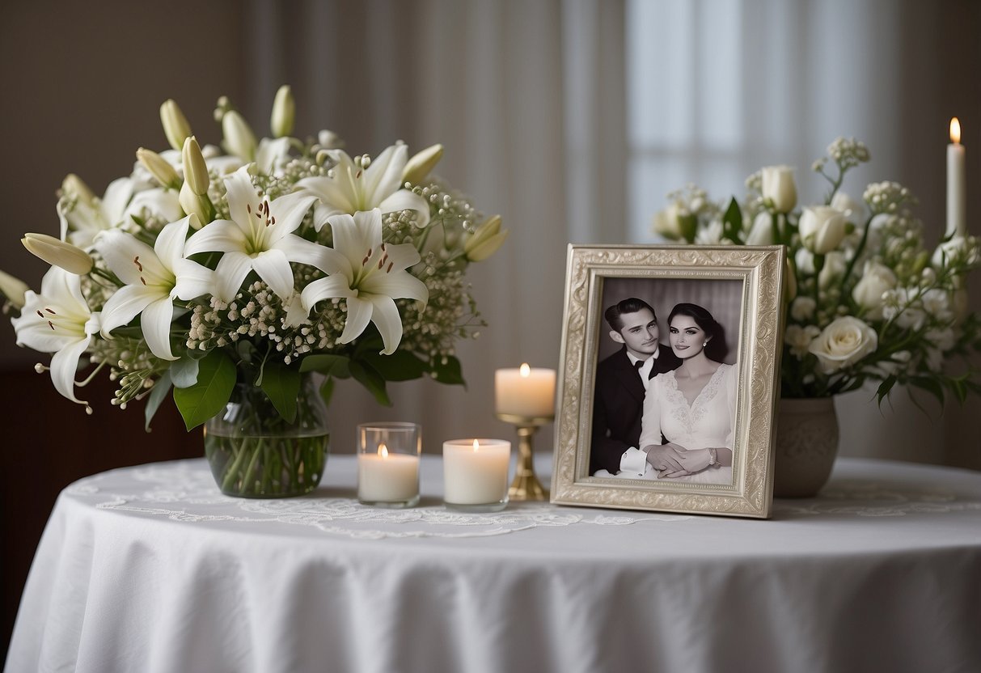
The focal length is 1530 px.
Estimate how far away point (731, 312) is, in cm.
139.5
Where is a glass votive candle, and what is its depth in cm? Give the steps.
Location: (388, 464)
Opposite edges: (387, 506), (391, 422)
Span in pixels = sqrt((391 - 387)^2 + (506 - 422)^2) = 84 px
Real span ≈ 7.8 cm
Depth = focal length * real span / span in pixels = 1530 * 7.8 / 84 = 142.1 cm
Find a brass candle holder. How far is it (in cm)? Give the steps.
Location: (526, 458)
Opposite edges: (525, 416), (526, 499)
Span in pixels = sqrt((526 - 525)^2 + (499 - 416)^2) = 83 px
Real span ≈ 8.1 cm
Depth = focal length * real span / span in pixels = 1530 * 8.1 / 83 = 149.3 cm
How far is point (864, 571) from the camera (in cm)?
120.4
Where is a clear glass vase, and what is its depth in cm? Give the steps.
Location: (268, 443)
Opposite edges: (208, 458), (327, 429)
Span in pixels = sqrt((327 - 208)^2 + (458 - 429)^2) = 122 px
Real span ≈ 11.7 cm
Depth = focal length * real span / span in pixels = 1530 * 11.7 / 122 = 146.7 cm
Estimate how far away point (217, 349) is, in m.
1.405
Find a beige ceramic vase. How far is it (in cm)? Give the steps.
Location: (805, 446)
Opposite edges: (795, 497), (813, 397)
Span in pixels = sqrt((813 - 795)^2 + (497 - 397)^2) = 102 px
Real span ≈ 9.7 cm
Depth = focal length * real span / span in pixels = 1530 * 9.7 / 102 = 145.5 cm
